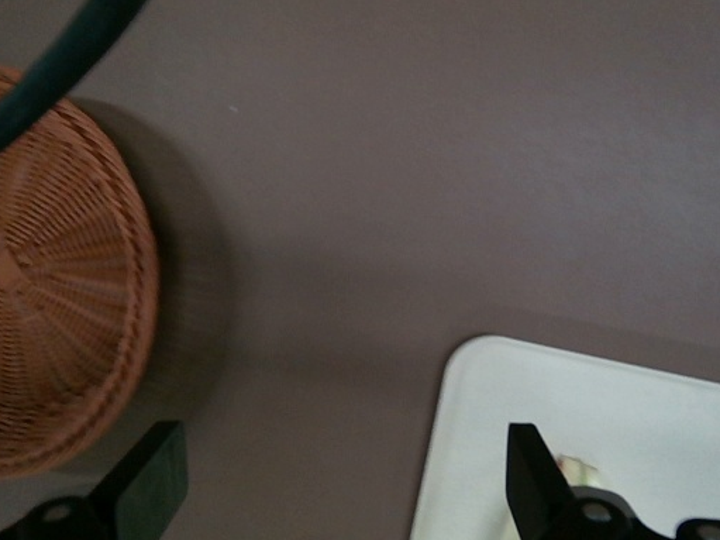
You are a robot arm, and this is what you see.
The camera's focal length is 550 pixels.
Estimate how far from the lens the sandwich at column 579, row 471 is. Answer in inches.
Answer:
Maybe 14.7 in.
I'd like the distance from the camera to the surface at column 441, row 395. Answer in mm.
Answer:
381 mm or so.
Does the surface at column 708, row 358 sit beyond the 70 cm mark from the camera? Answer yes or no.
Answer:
no
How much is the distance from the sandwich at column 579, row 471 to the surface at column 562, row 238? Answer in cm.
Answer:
Looks like 16.2 cm.
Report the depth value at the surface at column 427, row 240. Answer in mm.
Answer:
Approximately 381 mm.
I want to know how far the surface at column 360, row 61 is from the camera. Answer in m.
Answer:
Looks like 0.377 m.
